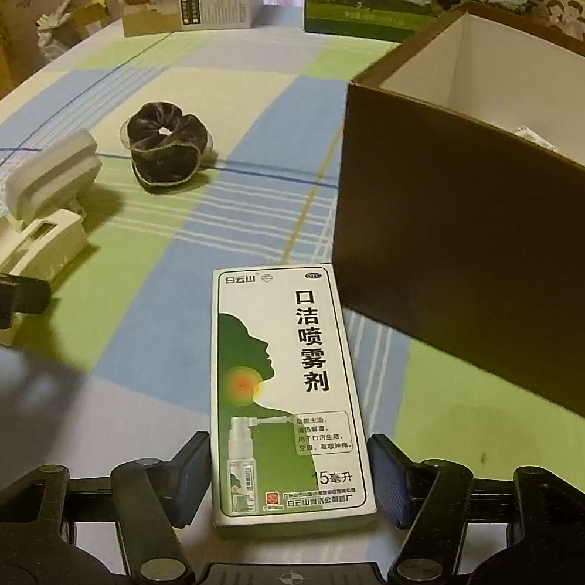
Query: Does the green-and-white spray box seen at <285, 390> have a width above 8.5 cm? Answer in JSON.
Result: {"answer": false}
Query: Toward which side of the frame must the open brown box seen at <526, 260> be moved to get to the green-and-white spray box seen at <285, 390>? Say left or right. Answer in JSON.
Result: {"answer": "left"}
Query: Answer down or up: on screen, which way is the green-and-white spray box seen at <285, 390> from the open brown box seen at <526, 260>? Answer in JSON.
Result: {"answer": "down"}
